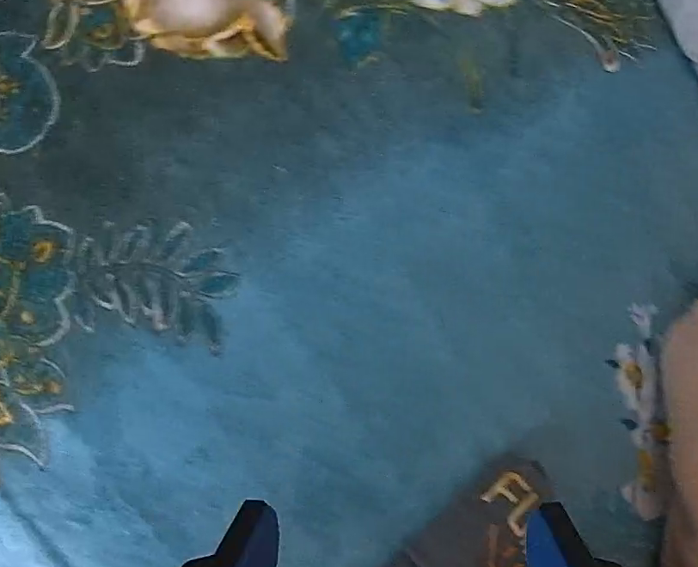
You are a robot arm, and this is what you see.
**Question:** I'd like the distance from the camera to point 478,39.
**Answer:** 0.352 metres

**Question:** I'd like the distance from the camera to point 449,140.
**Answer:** 0.340 metres

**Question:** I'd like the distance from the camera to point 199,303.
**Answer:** 0.288 metres

